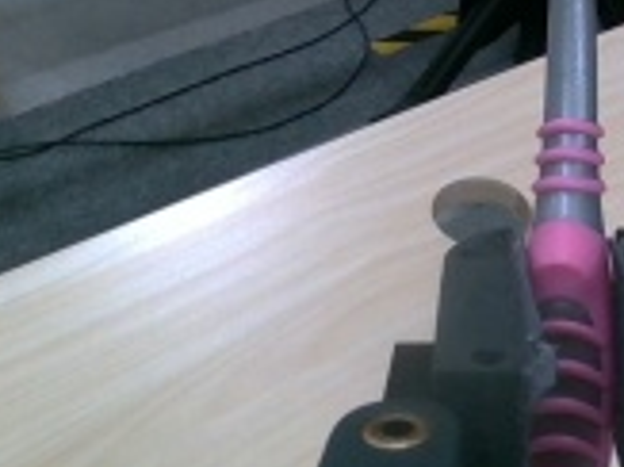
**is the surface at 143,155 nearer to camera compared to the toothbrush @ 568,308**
nope

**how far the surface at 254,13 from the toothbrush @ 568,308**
roughly 1.821 m

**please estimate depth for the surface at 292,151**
roughly 1.523 m

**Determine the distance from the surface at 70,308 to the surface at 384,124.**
roughly 0.184 m

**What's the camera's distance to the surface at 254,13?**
roughly 1.837 m

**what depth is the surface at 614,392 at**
roughly 0.083 m

